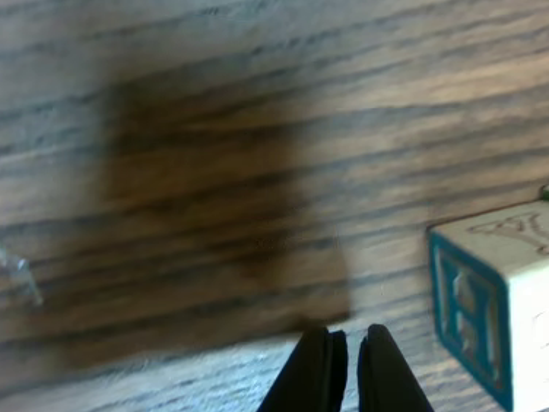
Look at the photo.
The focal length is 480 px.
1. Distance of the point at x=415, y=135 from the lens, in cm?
9.8 centimeters
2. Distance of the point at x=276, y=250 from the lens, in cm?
10.0 centimeters
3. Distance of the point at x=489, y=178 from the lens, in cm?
10.3 centimeters
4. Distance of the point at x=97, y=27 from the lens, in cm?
8.5 centimeters
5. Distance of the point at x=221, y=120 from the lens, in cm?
9.2 centimeters
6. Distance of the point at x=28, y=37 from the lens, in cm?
8.4 centimeters
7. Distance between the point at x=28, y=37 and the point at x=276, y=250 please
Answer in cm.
5.8 centimeters
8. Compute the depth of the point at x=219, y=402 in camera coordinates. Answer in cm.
10.7 centimeters
